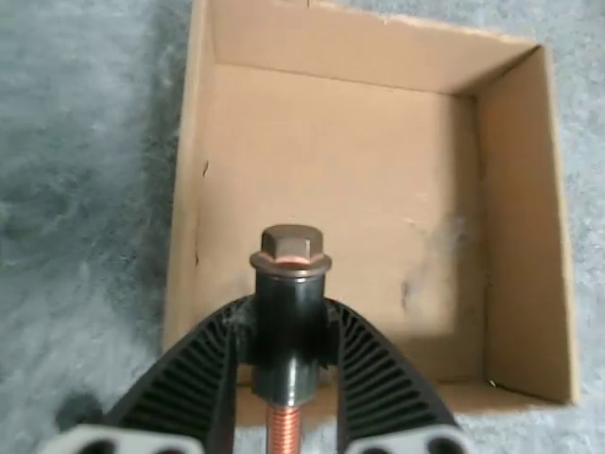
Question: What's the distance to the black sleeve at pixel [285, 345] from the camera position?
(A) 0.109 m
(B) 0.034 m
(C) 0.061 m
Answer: (A)

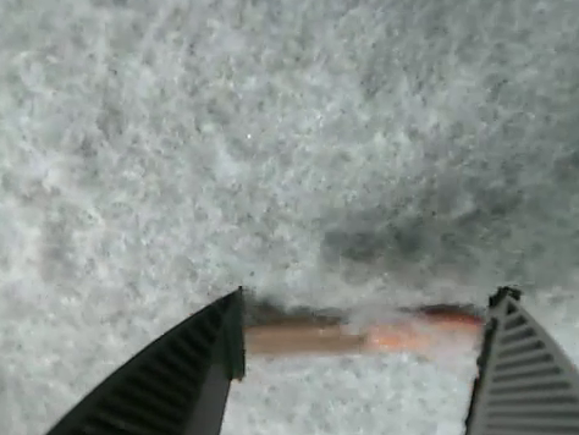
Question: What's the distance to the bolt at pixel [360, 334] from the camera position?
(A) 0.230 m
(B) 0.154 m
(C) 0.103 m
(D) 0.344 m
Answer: (B)

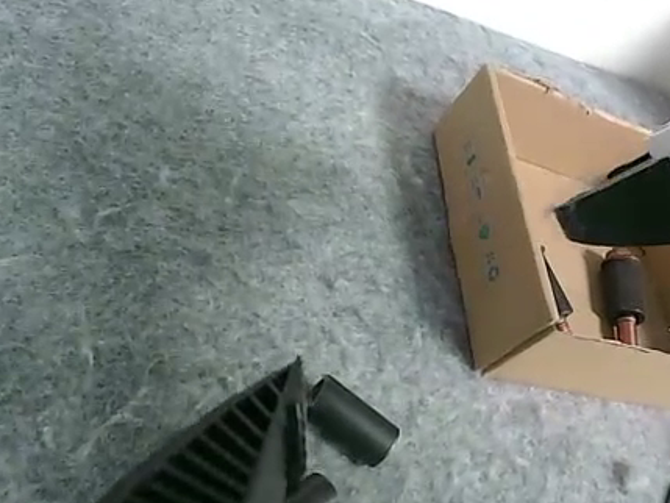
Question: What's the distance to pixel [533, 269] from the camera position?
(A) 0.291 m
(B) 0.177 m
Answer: (A)

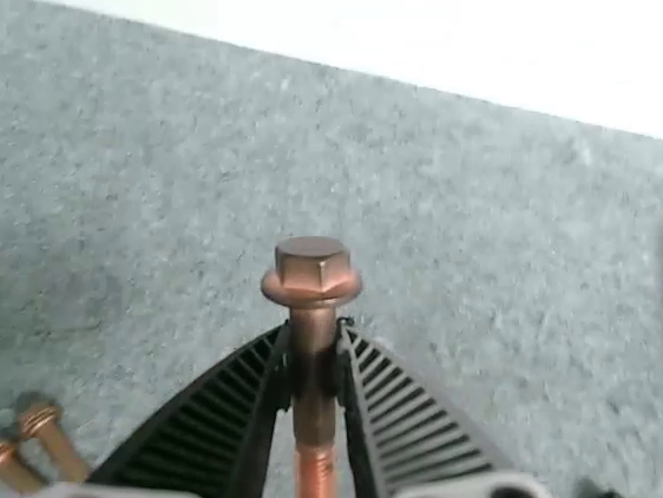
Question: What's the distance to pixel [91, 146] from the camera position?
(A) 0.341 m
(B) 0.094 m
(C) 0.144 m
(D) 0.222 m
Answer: (A)

